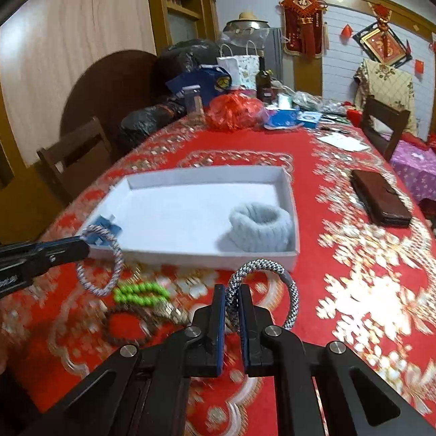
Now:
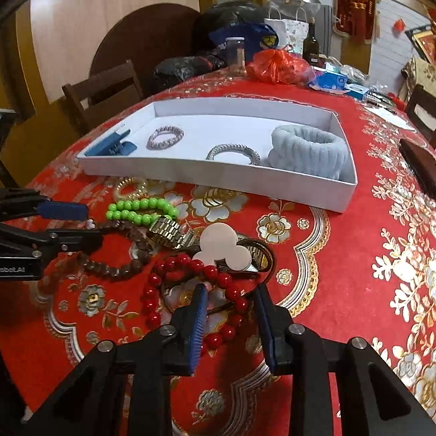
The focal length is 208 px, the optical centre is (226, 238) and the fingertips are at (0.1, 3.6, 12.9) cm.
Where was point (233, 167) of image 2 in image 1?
[204, 256]
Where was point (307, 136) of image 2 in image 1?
[258, 213]
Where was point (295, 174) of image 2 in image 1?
[249, 255]
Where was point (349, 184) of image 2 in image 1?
[292, 255]
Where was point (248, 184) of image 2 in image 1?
[217, 265]
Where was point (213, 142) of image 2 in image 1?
[185, 220]
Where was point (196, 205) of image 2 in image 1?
[181, 284]
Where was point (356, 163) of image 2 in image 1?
[303, 221]
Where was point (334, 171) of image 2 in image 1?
[282, 240]
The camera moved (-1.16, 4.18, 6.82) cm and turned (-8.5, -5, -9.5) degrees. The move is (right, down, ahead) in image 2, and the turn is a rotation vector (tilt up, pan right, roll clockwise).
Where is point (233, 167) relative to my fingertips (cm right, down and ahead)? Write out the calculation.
In image 1: (204, 256)
Lens distortion: small
With the camera's turn undone = (204, 256) rotated by (8.5, 5, 9.5) degrees = (222, 223)
Parallax in y = 223 - 167 = 56 px
Pixels from centre = 223 - 238 = -15 px
Depth = (focal length * move down - pixels from centre * move ahead) / parallax = (208 * 4.18 - (-15) * 6.82) / 56 = (869.44 - (-102.3)) / 56 = 971.74 / 56 = 17.4 cm
Right of the camera ~ 0.6 cm
Down from the camera ~ -6.2 cm
Offset = (right, down, depth) - fingertips = (0.6, -6.2, 17.4) - (0.1, 3.6, 12.9) = (0.5, -9.8, 4.5) cm
Between the fingers? no
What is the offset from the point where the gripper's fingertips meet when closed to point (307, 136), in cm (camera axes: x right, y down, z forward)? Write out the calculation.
In image 1: (258, 213)
Lens distortion: too large to triangulate
Depth ~ 18.0 cm
Right of the camera ~ 8.2 cm
Down from the camera ~ -10.2 cm
Offset = (right, down, depth) - fingertips = (8.2, -10.2, 18.0) - (0.1, 3.6, 12.9) = (8.1, -13.8, 5.1) cm
Between the fingers? no
